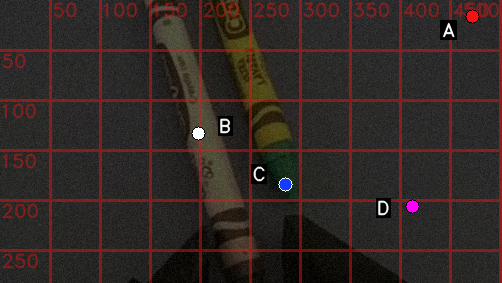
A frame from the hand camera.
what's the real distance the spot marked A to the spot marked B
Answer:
The Euclidean distance from the spot marked A to the spot marked B measures 99 mm.
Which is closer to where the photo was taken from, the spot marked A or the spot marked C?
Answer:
In the comparison between the spot marked A and the spot marked C, the closer to the camera is the spot marked C.
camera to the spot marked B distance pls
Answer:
Relative to the camera, the spot marked B sits at a depth of 111 mm.
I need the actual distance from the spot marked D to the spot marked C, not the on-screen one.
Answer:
As the crow flies, the spot marked D to the spot marked C is 33 mm.
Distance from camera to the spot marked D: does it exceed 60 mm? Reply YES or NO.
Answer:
YES
